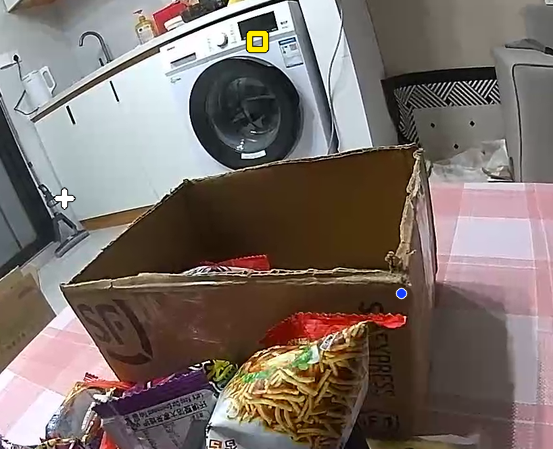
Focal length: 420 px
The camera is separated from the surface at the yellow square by 170 cm.
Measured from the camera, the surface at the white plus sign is 280 cm away.
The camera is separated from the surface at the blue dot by 16 cm.
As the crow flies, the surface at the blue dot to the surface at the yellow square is 176 cm.
